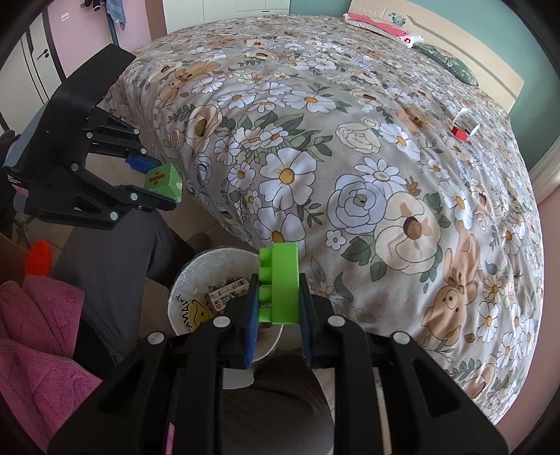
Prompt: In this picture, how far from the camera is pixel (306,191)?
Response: 24.3 centimetres.

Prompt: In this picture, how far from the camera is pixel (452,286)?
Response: 18.6 centimetres.

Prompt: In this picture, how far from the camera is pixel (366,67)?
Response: 45.9 centimetres.

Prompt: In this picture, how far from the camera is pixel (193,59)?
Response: 39.6 centimetres.

